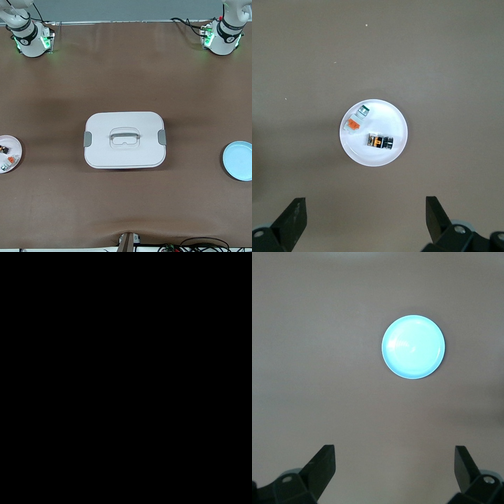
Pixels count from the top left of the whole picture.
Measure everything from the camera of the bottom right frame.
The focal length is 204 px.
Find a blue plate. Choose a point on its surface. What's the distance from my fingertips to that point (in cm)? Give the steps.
Where the fingertips would meet: at (394, 457), depth ≈ 16.4 cm
Blue plate: at (413, 346), depth ≈ 61.0 cm
Forward = object depth − fingertip depth = 61.0 − 16.4 = 44.6 cm
Right of the fingertips ≈ 3.0 cm
Down from the fingertips ≈ -16.2 cm
Straight-line distance = √(forward² + right² + down²) = √(44.6² + 3.0² + (-16.2)²) = 47.5 cm
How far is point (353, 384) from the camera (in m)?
0.646
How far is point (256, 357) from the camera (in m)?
0.670
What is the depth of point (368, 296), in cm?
61.6
